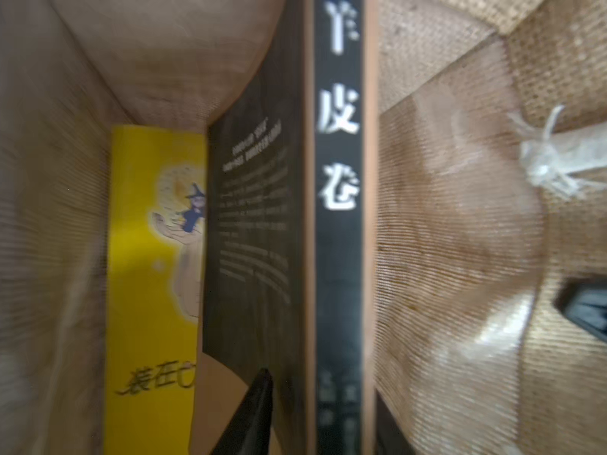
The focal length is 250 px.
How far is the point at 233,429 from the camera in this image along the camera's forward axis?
0.206ft

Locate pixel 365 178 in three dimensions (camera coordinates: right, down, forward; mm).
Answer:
(14, -10, 56)

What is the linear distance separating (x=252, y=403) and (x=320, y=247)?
0.158ft

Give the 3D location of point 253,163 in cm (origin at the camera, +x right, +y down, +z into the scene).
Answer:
(-1.9, -2.3, 9.9)

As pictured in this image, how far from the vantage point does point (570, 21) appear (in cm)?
7.1

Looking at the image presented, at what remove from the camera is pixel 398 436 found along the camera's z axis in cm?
6.1

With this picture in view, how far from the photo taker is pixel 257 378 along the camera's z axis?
0.081 metres

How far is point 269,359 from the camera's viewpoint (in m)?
0.086

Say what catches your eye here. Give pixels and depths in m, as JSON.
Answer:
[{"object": "yellow book", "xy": [151, 276], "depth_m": 0.190}]

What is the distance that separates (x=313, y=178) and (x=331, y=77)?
21 mm

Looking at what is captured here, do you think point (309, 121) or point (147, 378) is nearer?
point (309, 121)

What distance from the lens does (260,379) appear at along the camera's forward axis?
0.081 m

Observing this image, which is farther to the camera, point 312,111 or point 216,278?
point 216,278

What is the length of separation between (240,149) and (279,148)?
36 millimetres

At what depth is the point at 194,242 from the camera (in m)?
0.196

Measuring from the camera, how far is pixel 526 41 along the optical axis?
0.259ft

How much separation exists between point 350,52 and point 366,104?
0.036ft

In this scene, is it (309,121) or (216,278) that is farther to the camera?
(216,278)
